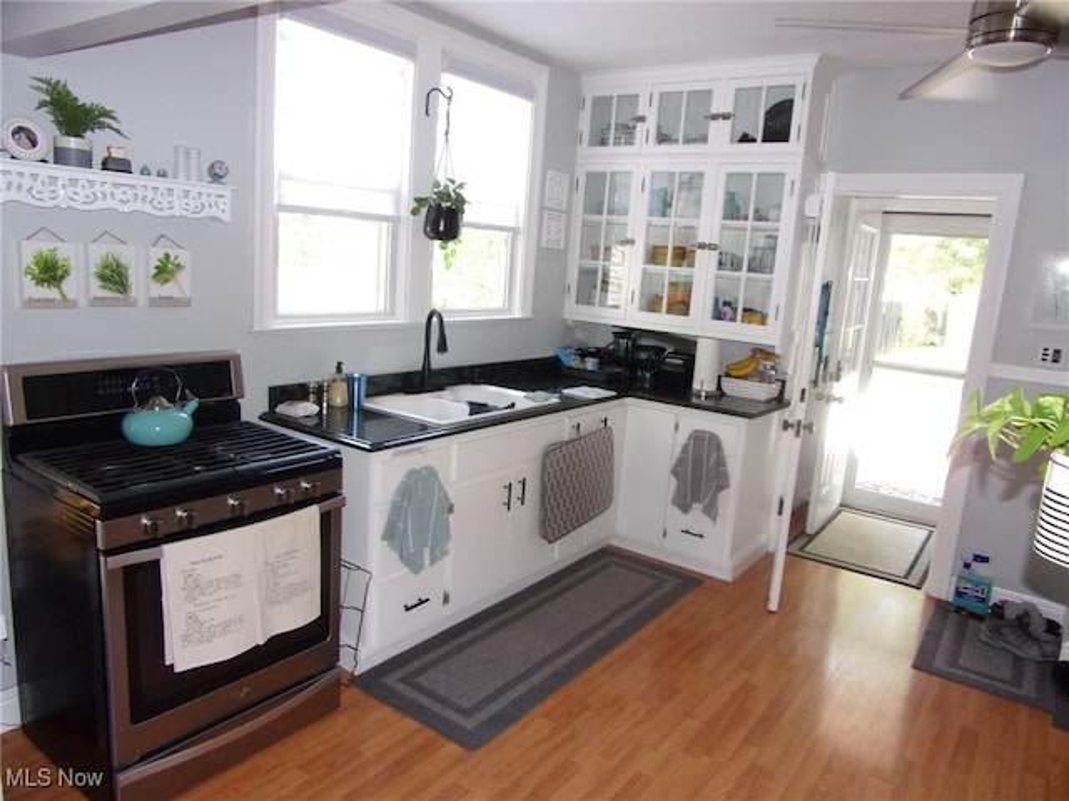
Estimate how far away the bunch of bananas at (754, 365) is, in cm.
416.4
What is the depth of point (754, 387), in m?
4.055
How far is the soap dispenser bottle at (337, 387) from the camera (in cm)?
310.0
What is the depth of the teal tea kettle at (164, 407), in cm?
233.4
